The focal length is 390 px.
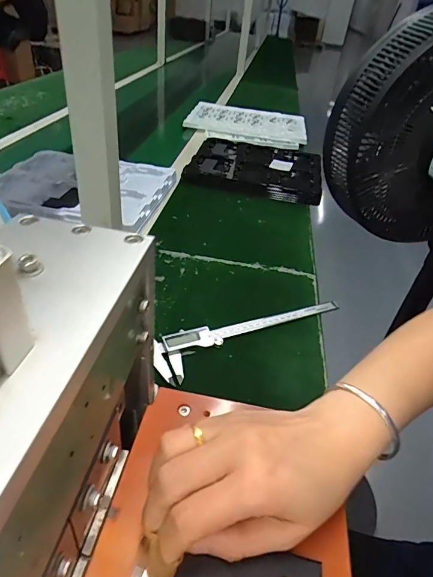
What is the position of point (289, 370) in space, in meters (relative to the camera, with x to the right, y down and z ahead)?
(0.090, 0.100, 0.477)

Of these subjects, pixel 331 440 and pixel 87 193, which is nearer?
pixel 331 440

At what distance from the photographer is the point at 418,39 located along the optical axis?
45.6cm

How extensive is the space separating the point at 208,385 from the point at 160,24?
223.6cm

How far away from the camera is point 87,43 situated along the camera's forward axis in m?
0.375

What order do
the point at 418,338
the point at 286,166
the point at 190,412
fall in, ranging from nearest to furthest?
the point at 190,412 < the point at 418,338 < the point at 286,166

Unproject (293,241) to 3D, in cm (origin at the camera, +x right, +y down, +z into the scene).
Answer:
(14.5, -8.8, 72.4)

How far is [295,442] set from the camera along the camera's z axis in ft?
0.715

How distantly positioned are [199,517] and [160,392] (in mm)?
117

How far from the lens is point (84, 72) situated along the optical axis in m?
0.392

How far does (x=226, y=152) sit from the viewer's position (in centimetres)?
97.5

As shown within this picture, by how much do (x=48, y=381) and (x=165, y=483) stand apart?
93 millimetres

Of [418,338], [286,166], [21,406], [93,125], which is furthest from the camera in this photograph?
[286,166]

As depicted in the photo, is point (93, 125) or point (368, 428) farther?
point (93, 125)

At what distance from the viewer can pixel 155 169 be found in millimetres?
827

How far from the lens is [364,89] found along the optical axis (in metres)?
0.563

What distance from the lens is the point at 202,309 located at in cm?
53.8

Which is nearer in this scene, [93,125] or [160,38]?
[93,125]

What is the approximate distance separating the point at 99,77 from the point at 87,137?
0.066 meters

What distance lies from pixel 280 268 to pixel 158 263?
0.648 ft

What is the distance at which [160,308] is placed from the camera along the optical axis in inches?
20.95

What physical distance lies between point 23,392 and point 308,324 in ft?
1.472

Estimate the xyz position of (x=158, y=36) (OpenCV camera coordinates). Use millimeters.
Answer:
(-321, -1400, 2132)
